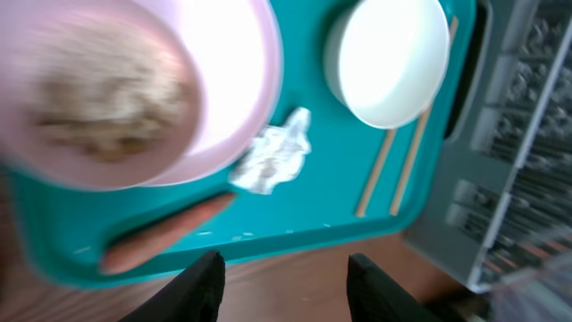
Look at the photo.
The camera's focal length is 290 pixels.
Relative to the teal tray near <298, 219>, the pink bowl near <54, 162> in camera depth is closer.
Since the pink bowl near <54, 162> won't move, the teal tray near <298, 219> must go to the left in the image to meet it.
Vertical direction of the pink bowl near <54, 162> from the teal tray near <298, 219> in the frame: up
